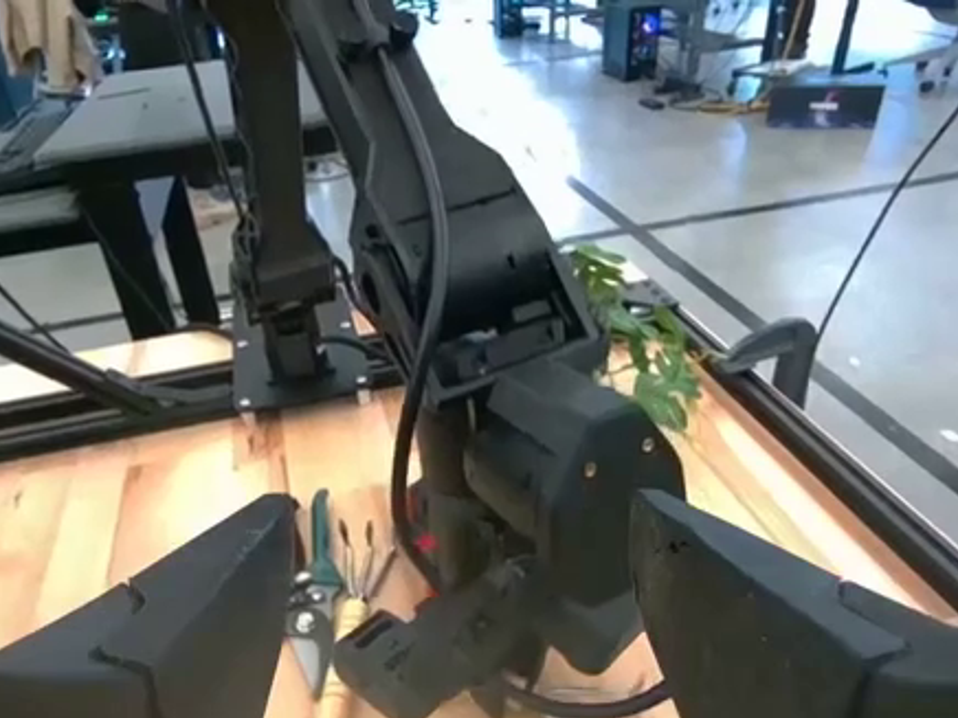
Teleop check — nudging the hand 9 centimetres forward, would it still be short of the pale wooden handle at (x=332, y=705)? yes
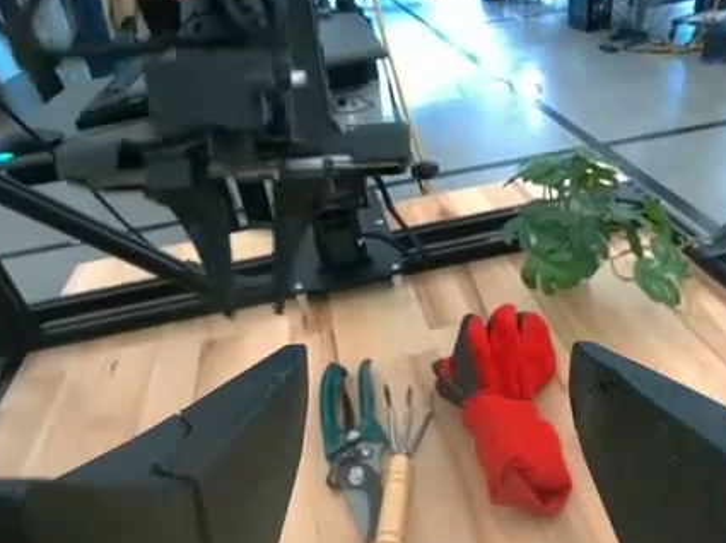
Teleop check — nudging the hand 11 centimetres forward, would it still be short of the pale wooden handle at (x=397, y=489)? yes
